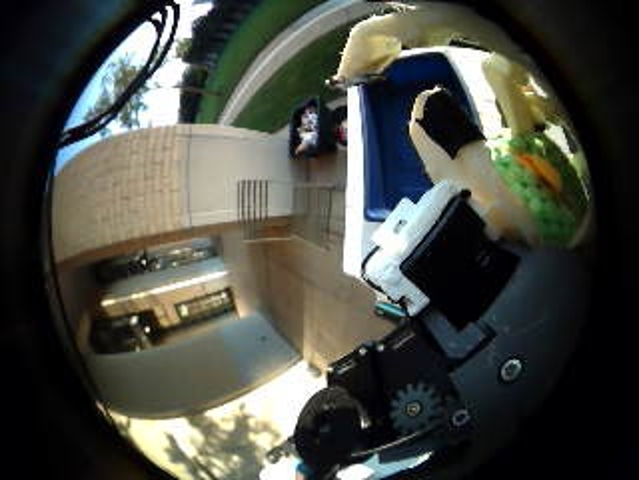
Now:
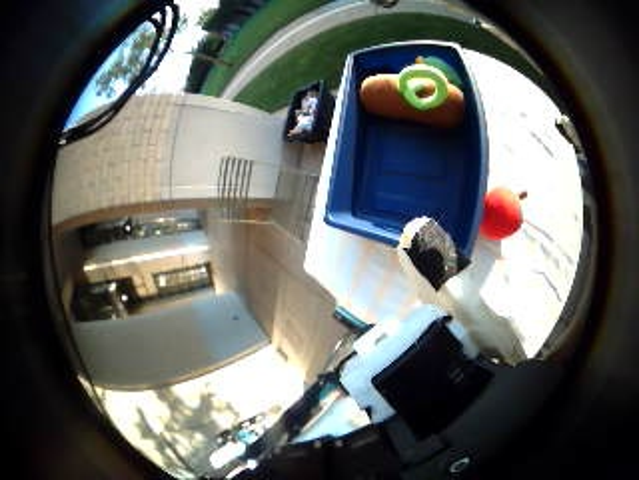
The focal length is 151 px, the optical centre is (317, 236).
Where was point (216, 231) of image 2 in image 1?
[233, 255]
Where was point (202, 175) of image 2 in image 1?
[220, 200]
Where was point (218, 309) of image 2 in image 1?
[244, 331]
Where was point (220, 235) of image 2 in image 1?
[238, 258]
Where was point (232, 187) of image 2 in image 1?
[251, 208]
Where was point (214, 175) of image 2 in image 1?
[232, 198]
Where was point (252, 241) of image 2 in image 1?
[272, 260]
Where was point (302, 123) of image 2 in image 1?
[306, 139]
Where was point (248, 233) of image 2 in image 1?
[266, 252]
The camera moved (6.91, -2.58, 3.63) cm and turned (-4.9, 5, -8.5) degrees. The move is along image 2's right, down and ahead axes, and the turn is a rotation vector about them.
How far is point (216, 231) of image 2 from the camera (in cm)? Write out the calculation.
Match in image 1: (233, 255)
Lens distortion: too large to triangulate
Depth ≈ 370.8 cm
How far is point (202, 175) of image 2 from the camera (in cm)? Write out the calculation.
Match in image 1: (220, 200)
Lens distortion: too large to triangulate
Depth ≈ 93.4 cm
